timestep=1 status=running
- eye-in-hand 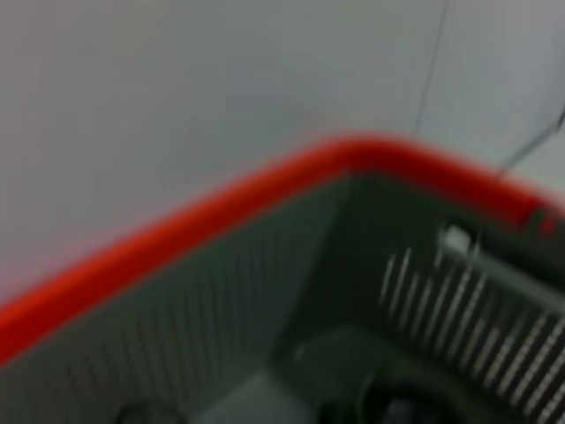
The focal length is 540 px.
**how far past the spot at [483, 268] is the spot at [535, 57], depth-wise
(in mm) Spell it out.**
Two hundred fourteen millimetres.

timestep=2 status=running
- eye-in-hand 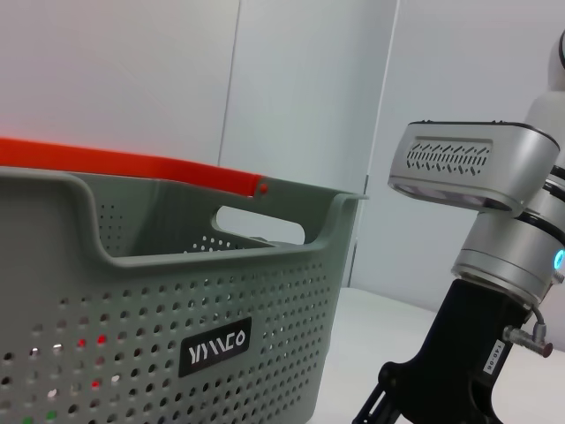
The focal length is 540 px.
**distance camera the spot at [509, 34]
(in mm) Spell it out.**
Eight hundred thirty-eight millimetres.

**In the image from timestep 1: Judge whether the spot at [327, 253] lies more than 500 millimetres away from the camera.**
No.

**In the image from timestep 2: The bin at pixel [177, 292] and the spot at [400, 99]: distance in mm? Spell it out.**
Seven hundred fifty-one millimetres.

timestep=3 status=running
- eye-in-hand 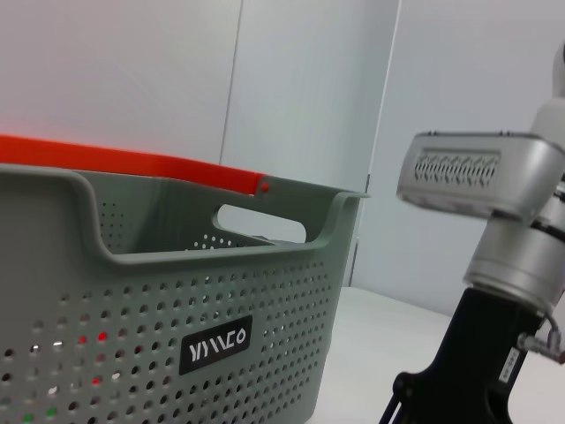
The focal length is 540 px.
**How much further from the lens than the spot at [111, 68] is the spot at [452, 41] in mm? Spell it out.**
Three hundred seventy-seven millimetres.

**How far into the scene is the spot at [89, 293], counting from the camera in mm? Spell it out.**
Two hundred thirty-four millimetres.

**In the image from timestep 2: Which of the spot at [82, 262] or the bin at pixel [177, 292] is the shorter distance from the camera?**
The spot at [82, 262].

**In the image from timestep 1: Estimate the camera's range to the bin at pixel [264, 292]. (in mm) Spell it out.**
Three hundred sixty-seven millimetres.

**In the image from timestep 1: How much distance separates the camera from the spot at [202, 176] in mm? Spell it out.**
Two hundred seventy-eight millimetres.

